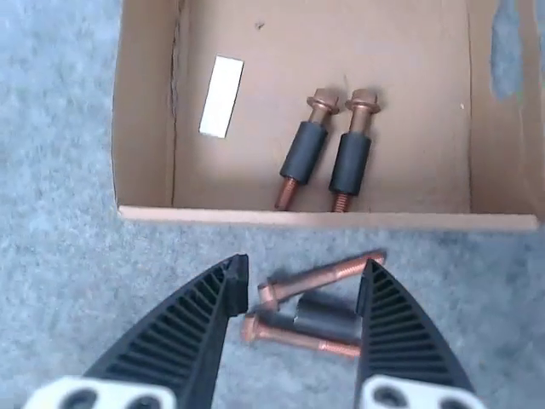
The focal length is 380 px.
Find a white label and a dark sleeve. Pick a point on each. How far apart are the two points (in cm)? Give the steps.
White label: at (222, 96), depth ≈ 24.1 cm
Dark sleeve: at (328, 313), depth ≈ 21.3 cm
Gap in the image plane ≈ 14.3 cm
Depth gap = 24.1 - 21.3 = 2.8 cm
Total distance = √(gap in the image plane² + depth gap²) = √(14.3² + 2.8²) = 14.6 cm
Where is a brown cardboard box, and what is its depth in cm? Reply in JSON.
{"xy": [145, 127], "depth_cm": 20.9}
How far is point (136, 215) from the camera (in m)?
0.174
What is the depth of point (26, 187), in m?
0.253
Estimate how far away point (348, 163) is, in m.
0.217
